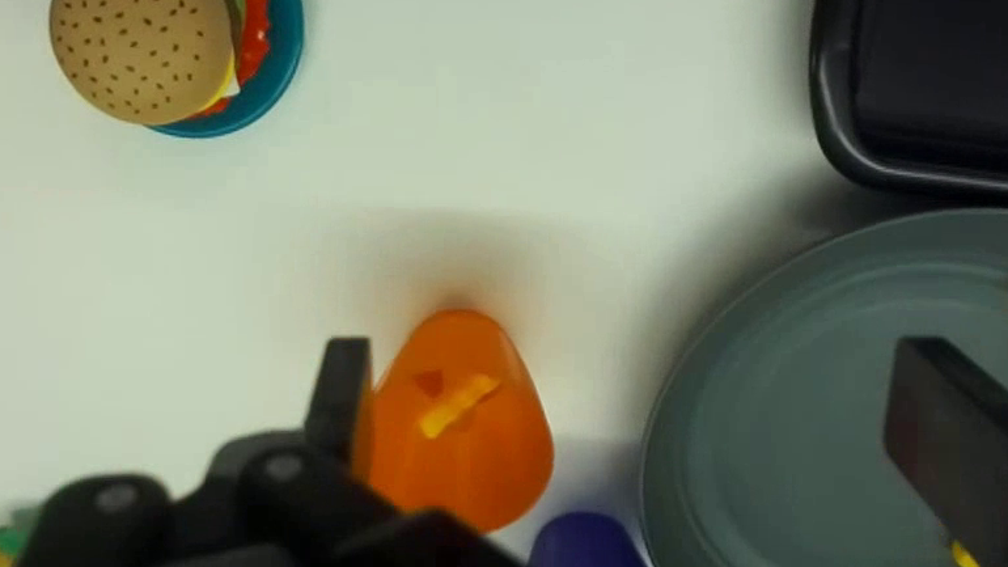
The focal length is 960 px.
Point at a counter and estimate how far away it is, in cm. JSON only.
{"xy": [516, 98], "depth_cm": 39.8}
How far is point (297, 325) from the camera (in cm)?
44.4
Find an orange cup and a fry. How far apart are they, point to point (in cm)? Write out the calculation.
Orange cup: pixel (473, 468), depth ≈ 37.6 cm
Fry: pixel (458, 407), depth ≈ 37.7 cm
Difference in the image plane ≈ 2.4 cm
Depth difference = 37.7 - 37.6 = 0.1 cm
Distance = √(difference in the image plane² + depth difference²) = √(2.4² + 0.1²) = 2.4 cm
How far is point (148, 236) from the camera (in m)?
0.431
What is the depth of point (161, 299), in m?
0.442
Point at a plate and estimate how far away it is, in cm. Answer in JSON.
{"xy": [795, 453], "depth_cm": 44.7}
